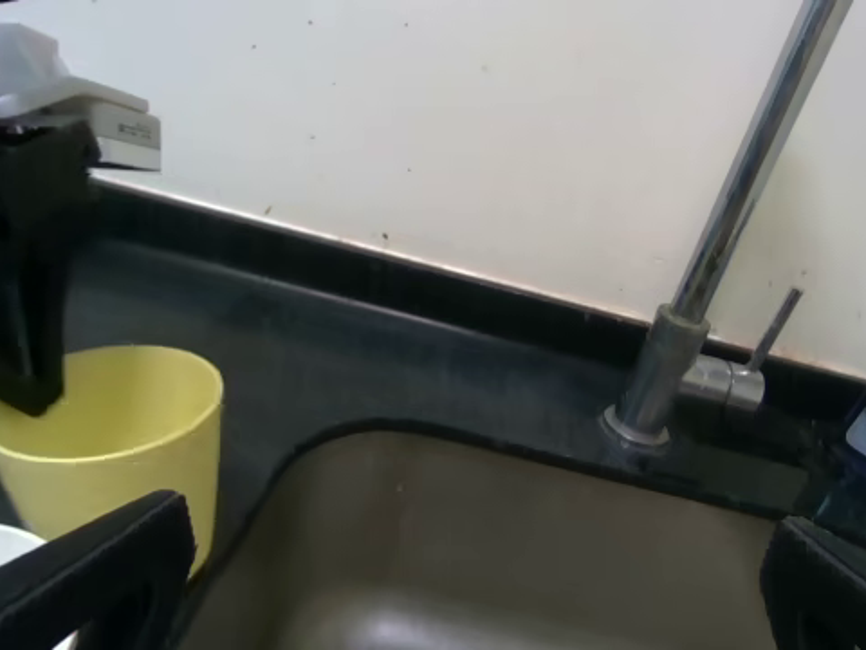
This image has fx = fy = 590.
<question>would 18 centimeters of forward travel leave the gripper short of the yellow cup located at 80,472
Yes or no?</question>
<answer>no</answer>
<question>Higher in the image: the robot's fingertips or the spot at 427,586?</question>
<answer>the robot's fingertips</answer>
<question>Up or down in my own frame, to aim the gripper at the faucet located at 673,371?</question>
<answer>down</answer>
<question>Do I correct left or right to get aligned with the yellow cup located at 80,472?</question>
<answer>left</answer>
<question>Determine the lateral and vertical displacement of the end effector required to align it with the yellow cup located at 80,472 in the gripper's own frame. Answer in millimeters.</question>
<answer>136 millimeters left, 62 millimeters down</answer>
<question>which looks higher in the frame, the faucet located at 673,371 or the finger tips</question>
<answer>the faucet located at 673,371</answer>
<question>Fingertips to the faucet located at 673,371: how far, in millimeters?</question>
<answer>around 313 millimeters</answer>
